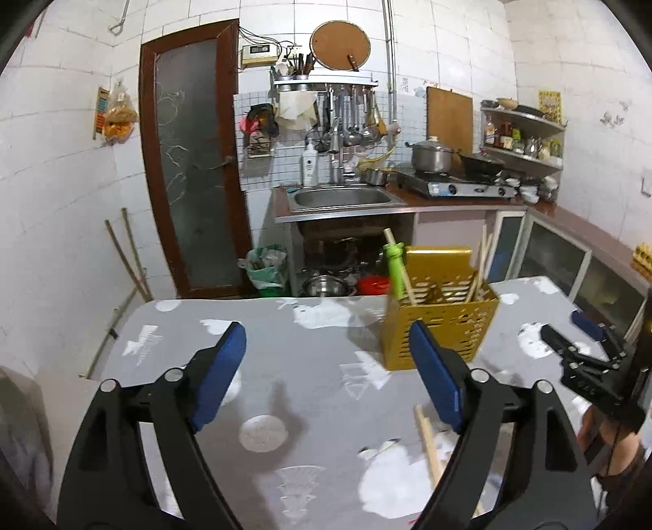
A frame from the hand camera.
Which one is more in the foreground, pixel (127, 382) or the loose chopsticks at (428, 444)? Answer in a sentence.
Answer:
Between pixel (127, 382) and the loose chopsticks at (428, 444), the lens is nearest to the loose chopsticks at (428, 444).
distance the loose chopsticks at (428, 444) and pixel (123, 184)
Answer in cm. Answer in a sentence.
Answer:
Going straight from the loose chopsticks at (428, 444) to pixel (123, 184) covers 187.9 cm.
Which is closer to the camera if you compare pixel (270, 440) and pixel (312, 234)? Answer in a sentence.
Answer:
Of pixel (270, 440) and pixel (312, 234), the one in front from the camera's view is pixel (270, 440).
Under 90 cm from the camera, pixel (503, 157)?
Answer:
No.
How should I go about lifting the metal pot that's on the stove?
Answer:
Hold it by the handles, with mitts if hot
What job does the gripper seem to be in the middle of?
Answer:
Sorting sticks into a yellow basket
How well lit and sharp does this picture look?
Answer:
It is brightly and evenly lit, and most of the scene is reasonably clear.
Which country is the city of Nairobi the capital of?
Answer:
Kenya
